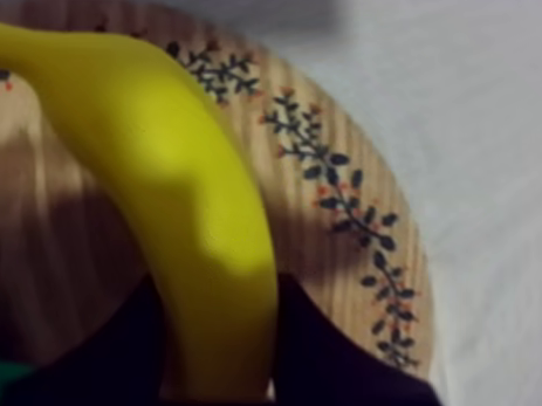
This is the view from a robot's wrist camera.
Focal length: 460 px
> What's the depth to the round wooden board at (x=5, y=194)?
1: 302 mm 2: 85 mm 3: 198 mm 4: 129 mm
4
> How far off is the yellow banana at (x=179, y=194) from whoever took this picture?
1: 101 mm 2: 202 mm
1
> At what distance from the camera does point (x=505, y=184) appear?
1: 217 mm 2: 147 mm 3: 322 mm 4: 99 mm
1
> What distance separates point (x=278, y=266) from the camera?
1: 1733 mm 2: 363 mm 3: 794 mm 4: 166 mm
4
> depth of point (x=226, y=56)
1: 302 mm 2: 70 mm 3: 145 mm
3
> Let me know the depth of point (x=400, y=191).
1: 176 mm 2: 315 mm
1
